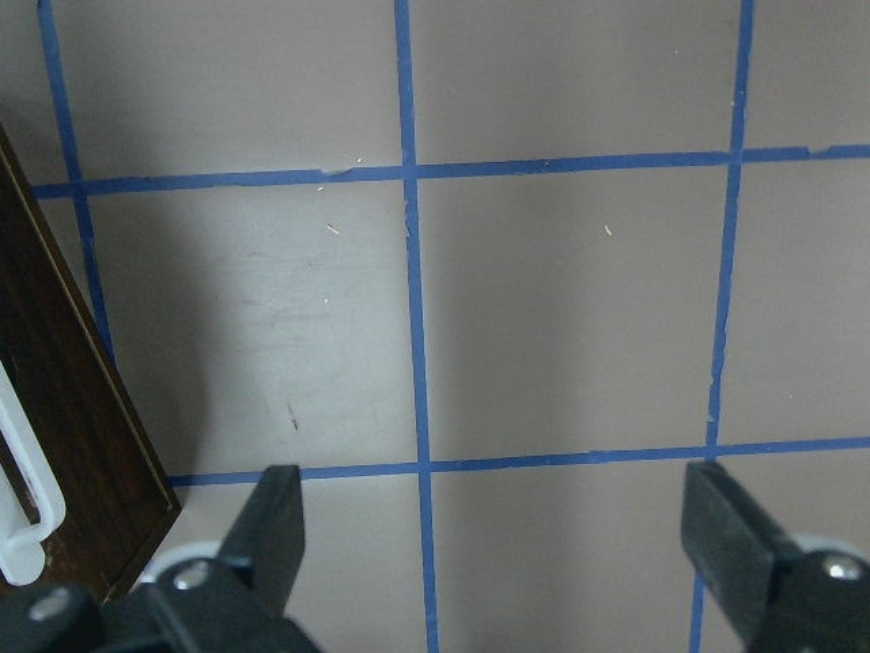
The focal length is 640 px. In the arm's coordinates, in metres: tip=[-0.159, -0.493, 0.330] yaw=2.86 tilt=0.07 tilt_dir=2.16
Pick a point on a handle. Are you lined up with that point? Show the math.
Handle: at (22, 557)
Going straight down, the gripper lands at: (449, 269)
Gap right in the picture ≈ -0.241 m
Gap up in the picture ≈ -0.125 m
Picture right, in the arm's axes = (cos(yaw), sin(yaw)) = (cos(2.86), sin(2.86)) = (-0.961, 0.278)
Picture up, in the arm's axes = (-sin(yaw), cos(yaw)) = (-0.278, -0.961)
Move = gap right × picture right + gap up × picture up = -0.241 × (-0.961, 0.278) + (-0.125) × (-0.278, -0.961) = (0.266, 0.053) m
New position = tip + move = (-0.159, -0.493) + (0.266, 0.053) = (0.107, -0.440) m
Length of the move = √(0.266² + 0.053²) = 0.271 m
Lined up (within 0.02 m)? 0.271 ≥ 0.02, so no
